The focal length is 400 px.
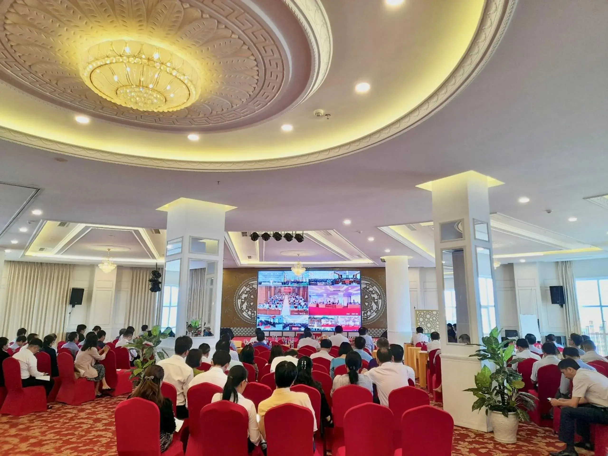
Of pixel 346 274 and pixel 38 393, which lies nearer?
pixel 38 393

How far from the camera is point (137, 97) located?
3.37m

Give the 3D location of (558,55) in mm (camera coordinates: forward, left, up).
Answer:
(3242, -2059, 1395)

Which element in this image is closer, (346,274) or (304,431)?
(304,431)

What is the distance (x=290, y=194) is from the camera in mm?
7367

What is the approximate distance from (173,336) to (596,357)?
23.4 ft

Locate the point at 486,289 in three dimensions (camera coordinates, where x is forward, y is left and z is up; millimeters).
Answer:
(6031, -2756, -933)

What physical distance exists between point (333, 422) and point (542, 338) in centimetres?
1481

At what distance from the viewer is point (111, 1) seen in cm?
279

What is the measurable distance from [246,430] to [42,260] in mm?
16328

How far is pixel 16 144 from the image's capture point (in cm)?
507

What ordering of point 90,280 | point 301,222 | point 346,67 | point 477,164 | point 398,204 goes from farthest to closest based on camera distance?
point 90,280, point 301,222, point 398,204, point 477,164, point 346,67

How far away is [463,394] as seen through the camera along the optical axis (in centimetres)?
570

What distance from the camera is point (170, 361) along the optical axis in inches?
182

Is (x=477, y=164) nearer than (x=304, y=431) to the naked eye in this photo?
No

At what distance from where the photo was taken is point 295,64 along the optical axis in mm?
3486

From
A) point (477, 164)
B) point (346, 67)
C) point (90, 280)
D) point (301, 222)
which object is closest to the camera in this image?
point (346, 67)

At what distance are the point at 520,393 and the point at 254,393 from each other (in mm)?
3544

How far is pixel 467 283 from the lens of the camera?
5.95 meters

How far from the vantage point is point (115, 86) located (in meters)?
3.41

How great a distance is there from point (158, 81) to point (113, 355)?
632 centimetres

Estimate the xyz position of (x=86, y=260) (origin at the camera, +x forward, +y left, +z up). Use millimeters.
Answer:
(16578, 9034, -1334)

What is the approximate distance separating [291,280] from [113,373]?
11.4m
